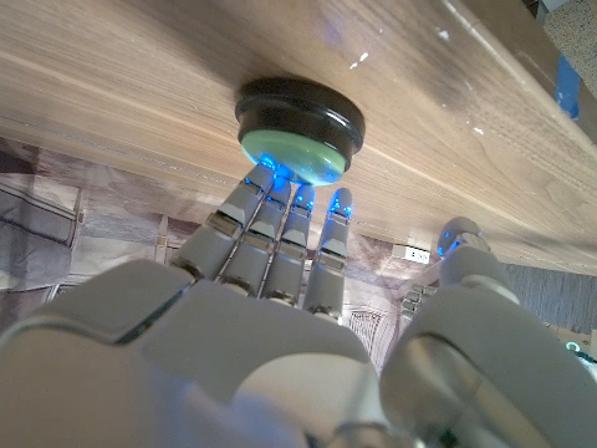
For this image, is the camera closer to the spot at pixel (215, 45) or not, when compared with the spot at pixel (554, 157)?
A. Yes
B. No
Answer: A
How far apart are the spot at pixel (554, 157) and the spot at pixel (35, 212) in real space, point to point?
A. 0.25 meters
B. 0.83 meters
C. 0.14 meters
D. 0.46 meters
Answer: B
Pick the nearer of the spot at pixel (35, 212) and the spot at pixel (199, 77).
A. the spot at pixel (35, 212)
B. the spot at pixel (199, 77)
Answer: B
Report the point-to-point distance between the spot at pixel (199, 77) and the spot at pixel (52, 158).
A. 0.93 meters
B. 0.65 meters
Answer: B
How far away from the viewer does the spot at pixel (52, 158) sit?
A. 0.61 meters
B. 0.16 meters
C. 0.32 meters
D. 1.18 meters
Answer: A
